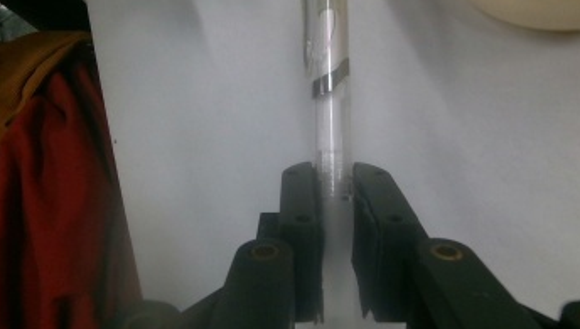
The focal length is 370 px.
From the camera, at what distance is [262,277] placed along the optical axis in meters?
0.06

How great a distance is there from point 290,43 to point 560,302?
0.487ft

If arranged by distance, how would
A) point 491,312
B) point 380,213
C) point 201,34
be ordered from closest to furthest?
point 491,312 < point 380,213 < point 201,34

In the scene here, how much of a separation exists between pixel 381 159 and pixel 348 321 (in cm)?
7.6

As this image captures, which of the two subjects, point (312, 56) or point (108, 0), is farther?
point (108, 0)

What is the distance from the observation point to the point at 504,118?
13.9cm

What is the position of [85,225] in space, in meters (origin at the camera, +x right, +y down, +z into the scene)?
(-0.134, 0.040, 0.241)

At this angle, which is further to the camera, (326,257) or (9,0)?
(9,0)

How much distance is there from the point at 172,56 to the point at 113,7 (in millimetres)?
54

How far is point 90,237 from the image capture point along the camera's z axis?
24.0 centimetres

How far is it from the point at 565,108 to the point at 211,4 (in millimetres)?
165

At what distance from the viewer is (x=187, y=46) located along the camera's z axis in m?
0.19

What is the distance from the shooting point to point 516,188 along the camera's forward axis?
5.24 inches

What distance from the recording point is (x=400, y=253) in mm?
72

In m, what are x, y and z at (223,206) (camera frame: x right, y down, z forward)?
(-0.030, 0.019, 0.166)

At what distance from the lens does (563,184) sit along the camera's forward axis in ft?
0.42

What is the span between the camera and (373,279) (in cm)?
7.6

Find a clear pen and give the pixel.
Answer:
(327,95)
